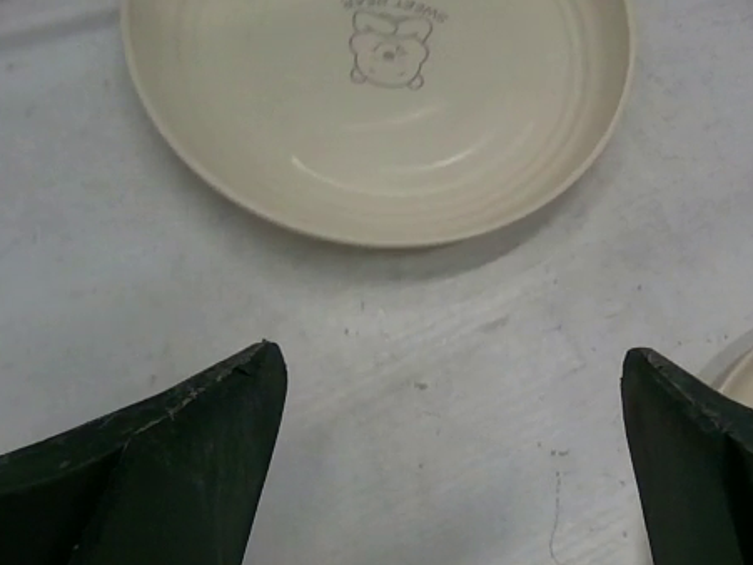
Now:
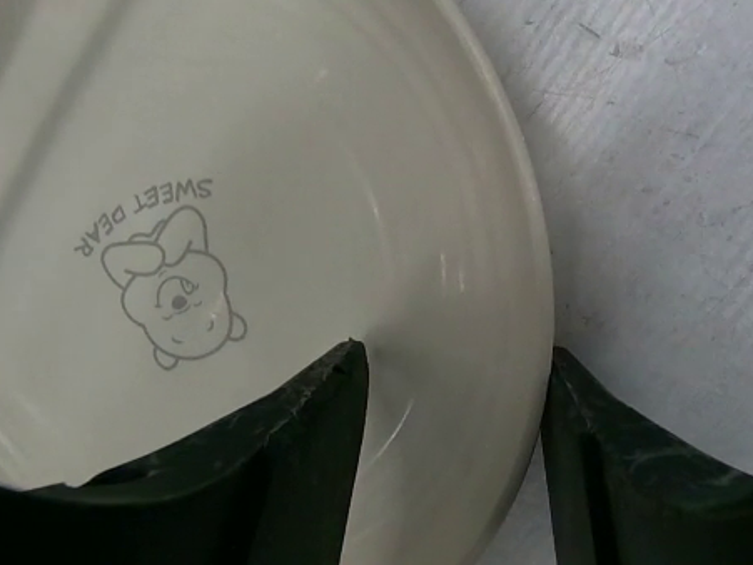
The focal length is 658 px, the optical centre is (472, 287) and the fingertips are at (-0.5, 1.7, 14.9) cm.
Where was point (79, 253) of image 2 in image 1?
[342, 3]
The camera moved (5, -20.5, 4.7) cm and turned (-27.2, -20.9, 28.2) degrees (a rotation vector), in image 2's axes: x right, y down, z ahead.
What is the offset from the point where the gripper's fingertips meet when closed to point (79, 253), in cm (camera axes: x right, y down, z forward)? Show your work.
Match in image 1: (342, 3)
Lens distortion: small
With the camera's turn undone = (342, 3) rotated by (27.2, 20.9, -28.2) degrees = (325, -379)
Shift in y = -379 - 253 = -632 px
Pixels from centre = -379 - 287 = -666 px
Depth = (focal length · move down - pixels from centre · move ahead) / shift = (658 · (-20.5) - (-666) · 4.7) / (-632) = (-13489 - (-3130.2)) / (-632) = -10358.8 / (-632) = 16.4 cm
Right of the camera ≈ -9.9 cm
Down from the camera ≈ -0.9 cm
Offset = (right, down, depth) - fingertips = (-9.9, -0.9, 16.4) - (-0.5, 1.7, 14.9) = (-9.4, -2.6, 1.5) cm
If I closed now, would that point be between the fingertips? no
